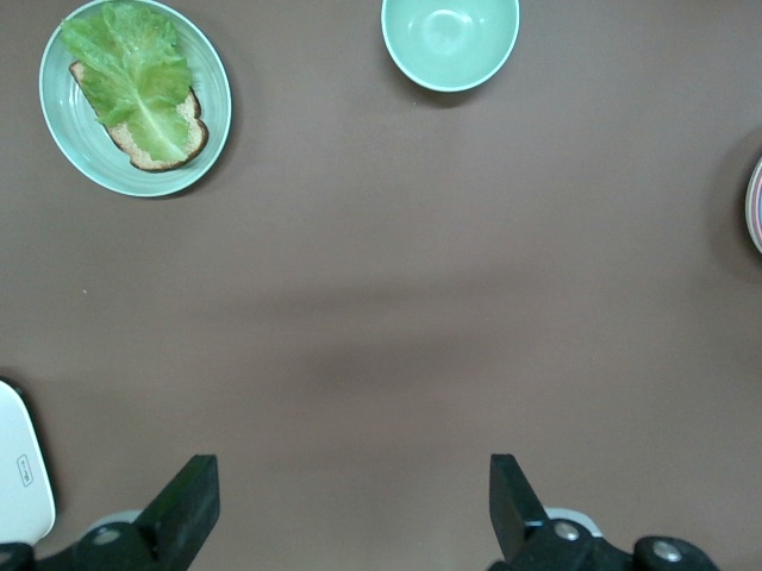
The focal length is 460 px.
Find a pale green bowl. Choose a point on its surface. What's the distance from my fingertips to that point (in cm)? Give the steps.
Where the fingertips would meet: at (355, 464), depth ≈ 16.4 cm
Pale green bowl: at (448, 44), depth ≈ 48.8 cm
Ahead = object depth − fingertip depth = 48.8 − 16.4 = 32.4 cm
Right of the fingertips ≈ 7.8 cm
Down from the fingertips ≈ -32.4 cm
Total distance = √(ahead² + right² + down²) = √(32.4² + 7.8² + (-32.4)²) = 46.5 cm
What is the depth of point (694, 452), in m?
0.604
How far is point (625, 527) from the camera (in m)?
0.625
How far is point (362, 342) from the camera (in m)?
0.567
